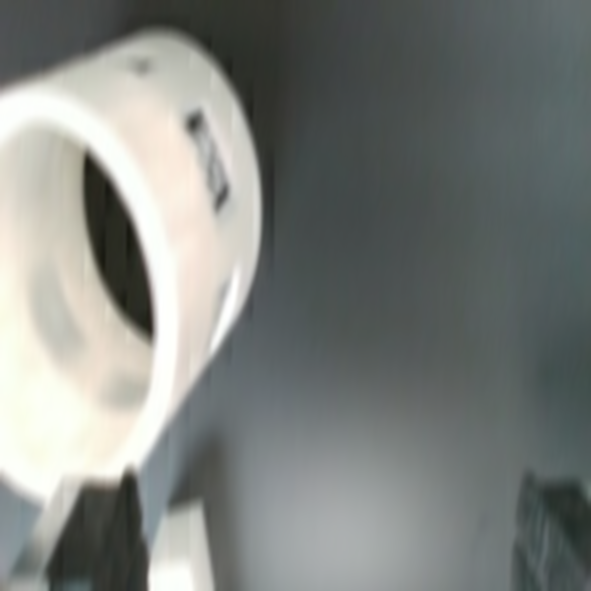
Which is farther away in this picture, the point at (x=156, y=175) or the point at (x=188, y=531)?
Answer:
point at (x=188, y=531)
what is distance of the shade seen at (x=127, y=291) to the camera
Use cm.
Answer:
20.9
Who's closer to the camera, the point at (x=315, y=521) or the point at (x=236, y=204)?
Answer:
point at (x=236, y=204)
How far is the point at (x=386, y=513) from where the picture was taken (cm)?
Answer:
22.8
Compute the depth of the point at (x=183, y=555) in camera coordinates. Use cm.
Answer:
21.0
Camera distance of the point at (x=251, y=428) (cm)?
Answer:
22.1
